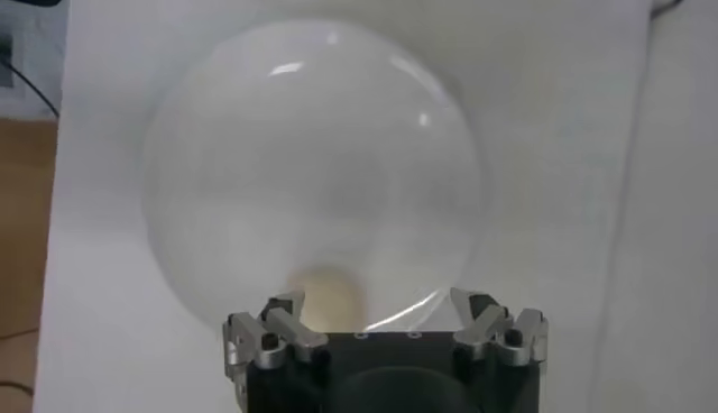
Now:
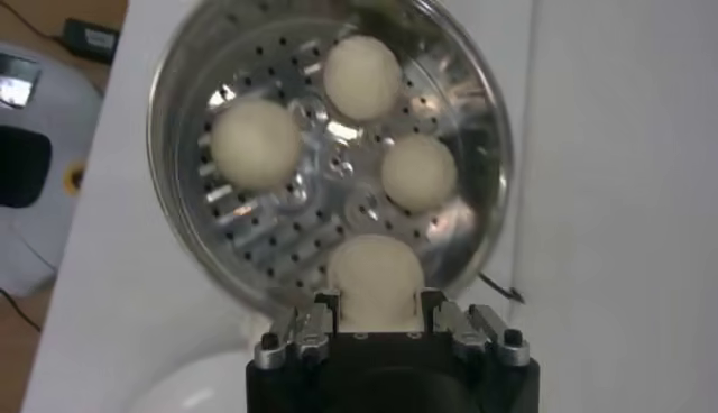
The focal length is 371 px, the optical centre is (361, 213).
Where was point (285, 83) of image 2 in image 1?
out of view
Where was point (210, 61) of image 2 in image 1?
out of view
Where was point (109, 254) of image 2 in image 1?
out of view
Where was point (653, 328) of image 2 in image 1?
out of view
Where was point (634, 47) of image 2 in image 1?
out of view
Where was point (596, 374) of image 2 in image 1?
out of view
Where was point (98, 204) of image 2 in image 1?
out of view
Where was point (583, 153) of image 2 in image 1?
out of view
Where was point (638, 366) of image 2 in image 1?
out of view
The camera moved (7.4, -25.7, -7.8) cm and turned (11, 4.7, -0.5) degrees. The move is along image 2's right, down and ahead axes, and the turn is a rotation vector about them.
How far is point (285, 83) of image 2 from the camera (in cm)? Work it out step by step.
In image 1: out of view, so can't triangulate
Depth: about 35.1 cm
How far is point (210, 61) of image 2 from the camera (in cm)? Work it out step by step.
In image 1: out of view, so can't triangulate
Depth: about 32.4 cm
